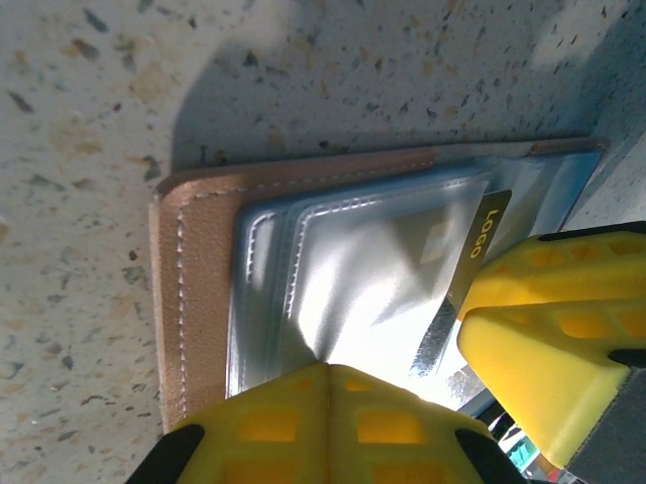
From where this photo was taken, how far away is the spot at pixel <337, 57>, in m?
0.062 meters, roughly.
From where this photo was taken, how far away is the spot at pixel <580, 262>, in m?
0.121 meters, roughly.
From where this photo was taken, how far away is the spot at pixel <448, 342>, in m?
0.141 meters, roughly.
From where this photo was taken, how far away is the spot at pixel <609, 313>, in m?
0.097 meters, roughly.
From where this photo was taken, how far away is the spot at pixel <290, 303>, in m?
0.074 meters, roughly.
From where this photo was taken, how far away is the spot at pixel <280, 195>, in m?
0.065 meters, roughly.
